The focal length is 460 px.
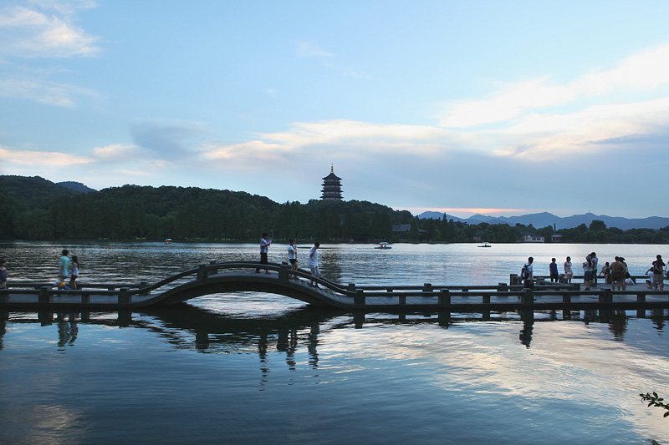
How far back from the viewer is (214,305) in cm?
2197

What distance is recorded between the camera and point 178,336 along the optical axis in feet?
47.9

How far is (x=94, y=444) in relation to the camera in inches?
275

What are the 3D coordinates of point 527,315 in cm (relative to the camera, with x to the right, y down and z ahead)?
(806, 388, 1908)

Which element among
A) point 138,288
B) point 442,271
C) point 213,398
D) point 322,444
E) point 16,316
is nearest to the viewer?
point 322,444

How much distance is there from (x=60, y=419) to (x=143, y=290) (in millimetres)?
12571

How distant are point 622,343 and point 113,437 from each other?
14.3 m

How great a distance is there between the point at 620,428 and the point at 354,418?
14.9ft

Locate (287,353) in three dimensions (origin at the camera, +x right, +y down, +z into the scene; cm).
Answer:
(-131, 364, 1264)

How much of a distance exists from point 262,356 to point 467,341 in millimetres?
6458

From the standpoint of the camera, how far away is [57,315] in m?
17.9

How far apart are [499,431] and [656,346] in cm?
940

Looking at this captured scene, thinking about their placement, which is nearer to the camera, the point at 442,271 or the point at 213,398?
the point at 213,398

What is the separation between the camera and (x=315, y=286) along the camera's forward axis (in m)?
19.9

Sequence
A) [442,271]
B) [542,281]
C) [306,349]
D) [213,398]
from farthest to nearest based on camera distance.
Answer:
[442,271], [542,281], [306,349], [213,398]

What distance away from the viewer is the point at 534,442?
725cm

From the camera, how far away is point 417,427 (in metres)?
7.83

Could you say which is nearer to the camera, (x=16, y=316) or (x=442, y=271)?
(x=16, y=316)

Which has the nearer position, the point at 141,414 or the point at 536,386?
the point at 141,414

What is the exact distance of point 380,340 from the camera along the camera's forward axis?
14.4 m

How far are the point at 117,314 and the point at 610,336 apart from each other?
18.3m

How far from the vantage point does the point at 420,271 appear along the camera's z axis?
49062 millimetres

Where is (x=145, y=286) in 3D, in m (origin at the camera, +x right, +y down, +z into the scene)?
(-8.66, 2.96, 20.95)
